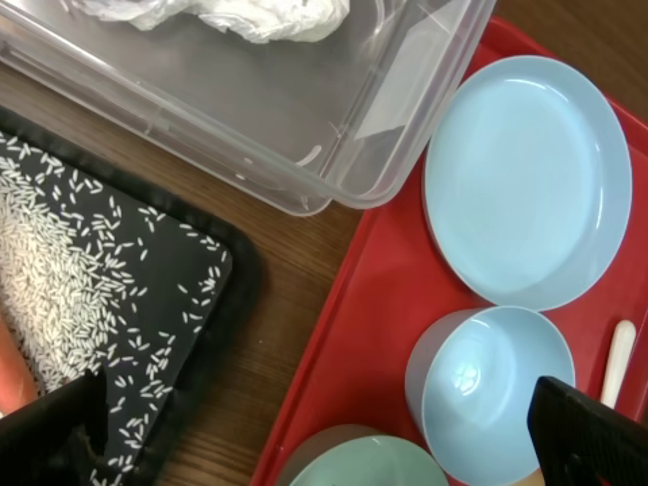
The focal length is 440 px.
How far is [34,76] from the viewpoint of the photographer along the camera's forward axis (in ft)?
0.78

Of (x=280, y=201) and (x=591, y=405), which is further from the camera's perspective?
(x=280, y=201)

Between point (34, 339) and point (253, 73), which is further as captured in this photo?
point (253, 73)

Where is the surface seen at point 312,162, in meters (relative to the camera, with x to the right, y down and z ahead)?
(-0.007, -0.052, 0.283)

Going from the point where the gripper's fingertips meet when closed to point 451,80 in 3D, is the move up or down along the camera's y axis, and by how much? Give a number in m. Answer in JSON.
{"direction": "up", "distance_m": 0.107}

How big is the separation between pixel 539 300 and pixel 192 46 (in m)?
0.30

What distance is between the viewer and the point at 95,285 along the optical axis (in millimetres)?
248

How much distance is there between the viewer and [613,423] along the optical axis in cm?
7.1

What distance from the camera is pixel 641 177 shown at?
0.38 m

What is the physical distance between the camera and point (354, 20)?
11.45 inches

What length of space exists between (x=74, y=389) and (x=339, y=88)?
0.819ft

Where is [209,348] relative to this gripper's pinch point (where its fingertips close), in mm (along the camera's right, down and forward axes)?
(-68, 31, 171)

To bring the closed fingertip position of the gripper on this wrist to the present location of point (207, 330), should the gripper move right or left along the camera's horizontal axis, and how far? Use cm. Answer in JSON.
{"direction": "left", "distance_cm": 7.0}

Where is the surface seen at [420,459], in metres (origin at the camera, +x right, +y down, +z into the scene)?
(0.060, 0.134, 0.270)

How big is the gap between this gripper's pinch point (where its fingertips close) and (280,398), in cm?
20.5

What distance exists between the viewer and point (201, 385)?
0.865 ft

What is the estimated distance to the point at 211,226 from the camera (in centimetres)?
26.5

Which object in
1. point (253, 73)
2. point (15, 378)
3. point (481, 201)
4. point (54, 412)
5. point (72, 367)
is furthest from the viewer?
point (481, 201)

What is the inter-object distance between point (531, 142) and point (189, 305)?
276mm

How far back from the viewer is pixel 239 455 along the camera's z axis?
278 millimetres

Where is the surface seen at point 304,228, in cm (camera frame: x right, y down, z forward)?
(-1.3, -0.9, 28.8)

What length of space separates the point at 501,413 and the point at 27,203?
0.34 meters

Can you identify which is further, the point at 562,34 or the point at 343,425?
the point at 562,34

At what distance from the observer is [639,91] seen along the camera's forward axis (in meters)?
0.38

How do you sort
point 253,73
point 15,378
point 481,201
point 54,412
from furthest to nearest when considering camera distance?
point 481,201, point 253,73, point 15,378, point 54,412

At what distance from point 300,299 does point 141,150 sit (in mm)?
134

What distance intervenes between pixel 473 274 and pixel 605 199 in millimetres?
133
